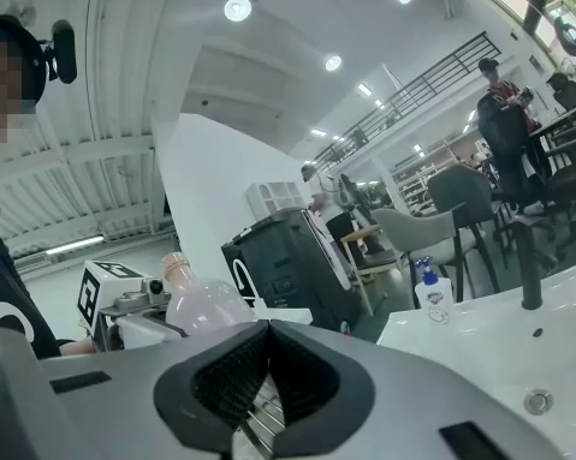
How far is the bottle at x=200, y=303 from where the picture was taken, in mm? Estimated at 136 millimetres.
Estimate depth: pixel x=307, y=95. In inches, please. It's 207.1 inches away.
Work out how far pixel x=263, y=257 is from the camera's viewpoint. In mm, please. Approximately 1282 millimetres.
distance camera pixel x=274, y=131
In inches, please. It's 256.3 inches away.
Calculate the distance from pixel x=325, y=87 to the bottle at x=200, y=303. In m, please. I'd say 6.955 metres.
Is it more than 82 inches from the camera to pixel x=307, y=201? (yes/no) yes
